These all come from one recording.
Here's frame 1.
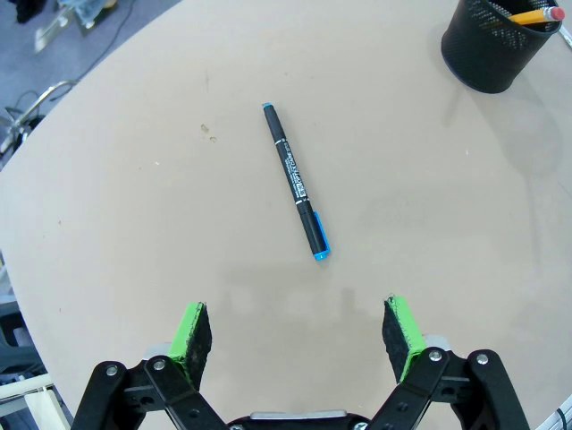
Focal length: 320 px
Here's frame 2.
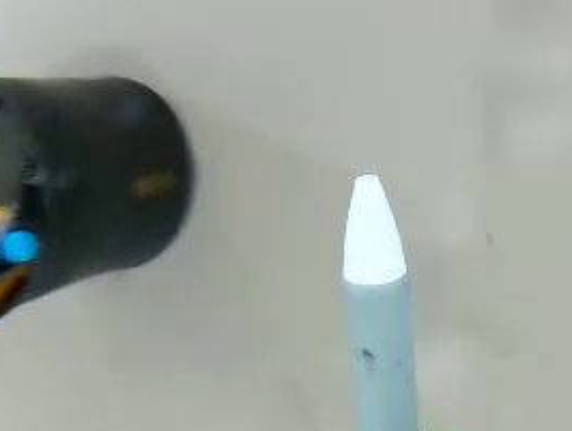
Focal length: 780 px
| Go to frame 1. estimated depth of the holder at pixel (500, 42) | 17.2 centimeters. |
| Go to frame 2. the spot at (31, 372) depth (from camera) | 36.0 centimeters. |
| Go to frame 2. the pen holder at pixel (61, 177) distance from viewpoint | 23.8 centimeters. |
